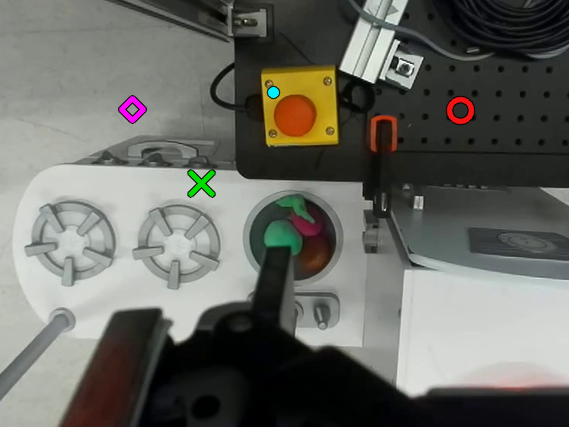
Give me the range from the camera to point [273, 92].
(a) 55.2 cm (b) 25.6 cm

a

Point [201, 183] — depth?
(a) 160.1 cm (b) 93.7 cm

b

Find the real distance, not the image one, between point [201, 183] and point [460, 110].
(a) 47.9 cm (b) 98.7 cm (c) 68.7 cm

a

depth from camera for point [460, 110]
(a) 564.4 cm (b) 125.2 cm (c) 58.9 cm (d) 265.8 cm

c

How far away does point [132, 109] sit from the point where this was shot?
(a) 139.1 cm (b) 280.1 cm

a

